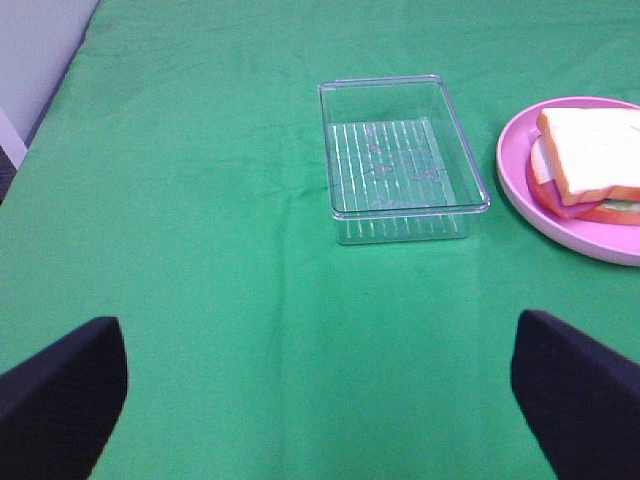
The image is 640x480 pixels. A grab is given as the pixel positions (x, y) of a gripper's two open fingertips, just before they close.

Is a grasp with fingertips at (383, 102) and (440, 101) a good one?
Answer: No

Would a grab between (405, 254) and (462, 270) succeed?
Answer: No

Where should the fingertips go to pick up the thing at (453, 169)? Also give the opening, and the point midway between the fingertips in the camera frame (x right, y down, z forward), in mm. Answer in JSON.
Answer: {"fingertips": [[432, 159], [482, 169]], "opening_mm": 48, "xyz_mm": [136, -52, 484]}

